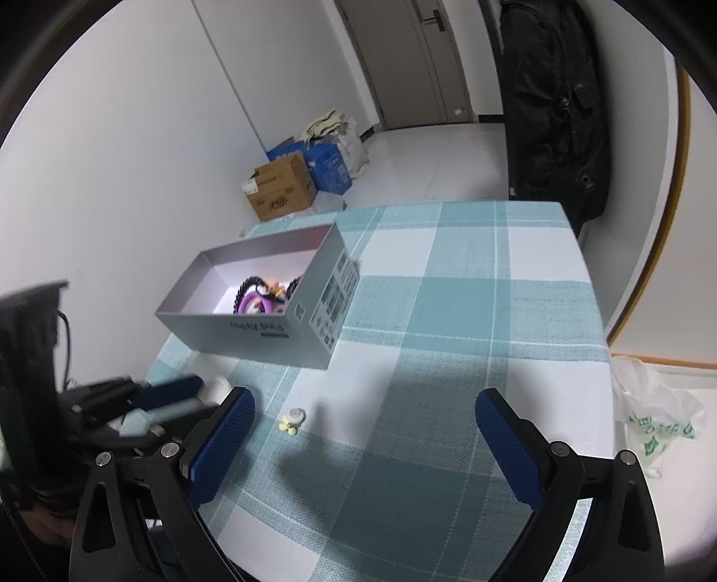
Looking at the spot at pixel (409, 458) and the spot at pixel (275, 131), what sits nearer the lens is the spot at pixel (409, 458).
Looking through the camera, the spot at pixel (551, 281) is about 0.180 metres away.
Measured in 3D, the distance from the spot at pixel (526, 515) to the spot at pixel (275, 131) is 1.658 metres.
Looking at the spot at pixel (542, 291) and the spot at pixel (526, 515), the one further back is the spot at pixel (542, 291).
